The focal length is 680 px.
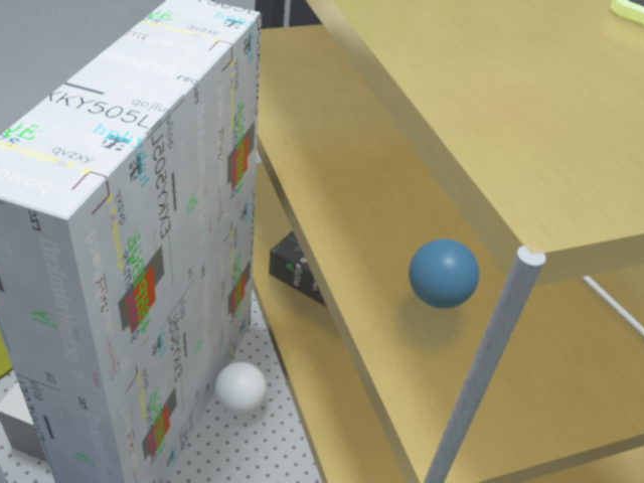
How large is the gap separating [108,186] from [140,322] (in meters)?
0.10

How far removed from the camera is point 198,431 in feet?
1.69

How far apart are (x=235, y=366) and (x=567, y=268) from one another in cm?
34.2

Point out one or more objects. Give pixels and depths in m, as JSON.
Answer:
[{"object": "ball", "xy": [240, 388], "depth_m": 0.504}]

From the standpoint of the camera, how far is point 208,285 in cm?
44.9

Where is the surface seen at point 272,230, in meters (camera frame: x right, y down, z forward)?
(-0.049, -0.010, 0.662)

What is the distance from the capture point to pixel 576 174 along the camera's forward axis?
0.780 feet

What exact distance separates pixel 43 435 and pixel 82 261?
17.1cm

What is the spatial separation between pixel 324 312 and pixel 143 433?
0.22m

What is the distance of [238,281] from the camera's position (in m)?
0.52

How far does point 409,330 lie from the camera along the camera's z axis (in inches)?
15.08

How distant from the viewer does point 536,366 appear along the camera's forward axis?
0.37m

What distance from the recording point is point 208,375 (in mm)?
511

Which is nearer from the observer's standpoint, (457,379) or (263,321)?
(457,379)

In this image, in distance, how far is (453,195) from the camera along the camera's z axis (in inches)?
9.61

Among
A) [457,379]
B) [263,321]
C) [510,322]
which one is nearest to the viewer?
[510,322]

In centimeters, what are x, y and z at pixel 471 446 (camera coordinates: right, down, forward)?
(7.3, 10.0, 33.3)
